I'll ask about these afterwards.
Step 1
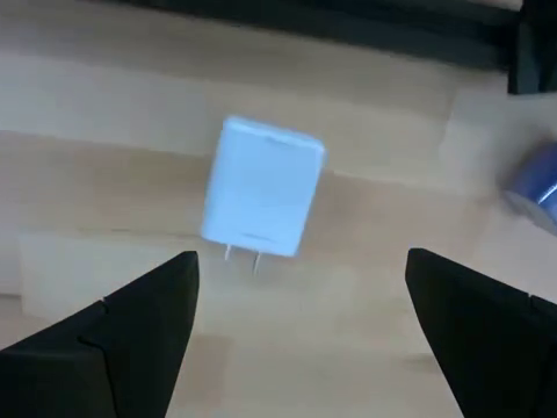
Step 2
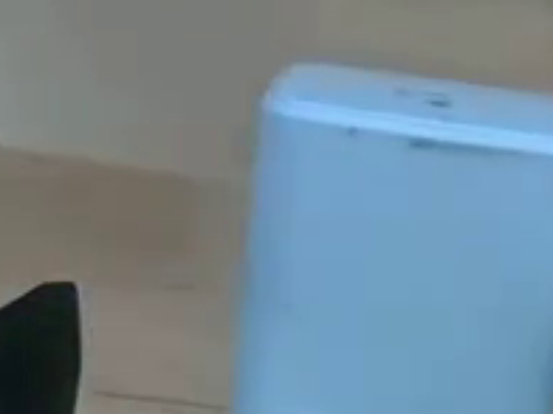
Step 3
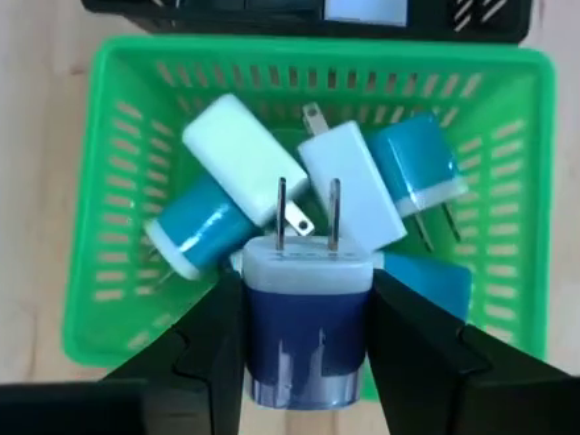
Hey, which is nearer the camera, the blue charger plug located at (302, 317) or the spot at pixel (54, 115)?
the blue charger plug located at (302, 317)
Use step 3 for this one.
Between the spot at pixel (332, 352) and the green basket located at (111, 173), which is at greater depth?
the green basket located at (111, 173)
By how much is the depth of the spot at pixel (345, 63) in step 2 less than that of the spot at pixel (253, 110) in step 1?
1.3 inches
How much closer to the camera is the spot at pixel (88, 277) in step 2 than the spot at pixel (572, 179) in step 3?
2.1 inches
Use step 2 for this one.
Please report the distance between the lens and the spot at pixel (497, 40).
approx. 4.6 inches
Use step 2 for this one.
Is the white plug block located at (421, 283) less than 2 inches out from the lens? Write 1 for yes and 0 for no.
0
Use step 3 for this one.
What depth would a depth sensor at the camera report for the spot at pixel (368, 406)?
approx. 7.3 inches
